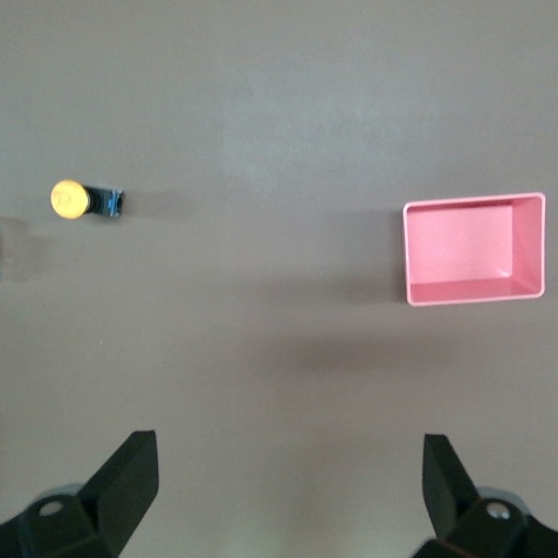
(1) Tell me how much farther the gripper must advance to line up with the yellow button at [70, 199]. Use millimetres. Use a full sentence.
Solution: The forward offset of the yellow button at [70, 199] from the gripper's fingertips along the gripper's pointing direction is 318 millimetres.
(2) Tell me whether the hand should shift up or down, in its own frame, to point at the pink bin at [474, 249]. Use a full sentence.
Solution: To aim directly at the pink bin at [474, 249], the end effector must shift, in its own frame, up.
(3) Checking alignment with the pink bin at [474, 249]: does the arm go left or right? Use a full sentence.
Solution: The lateral correction needed for the pink bin at [474, 249] is to the right.
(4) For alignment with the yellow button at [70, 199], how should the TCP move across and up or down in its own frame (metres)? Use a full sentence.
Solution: The sideways and vertical offset from the gripper's axis to the yellow button at [70, 199] is 0.249 metres to the left and 0.108 metres up.
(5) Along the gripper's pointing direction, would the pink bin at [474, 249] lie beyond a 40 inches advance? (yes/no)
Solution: No
